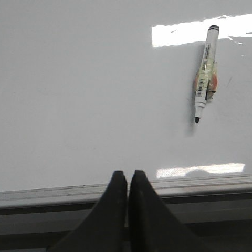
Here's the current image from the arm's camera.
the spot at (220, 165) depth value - 32.4cm.
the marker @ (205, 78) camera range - 32.5cm.
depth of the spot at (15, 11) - 39.2cm.
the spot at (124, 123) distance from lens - 34.1cm.
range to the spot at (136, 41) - 37.0cm.
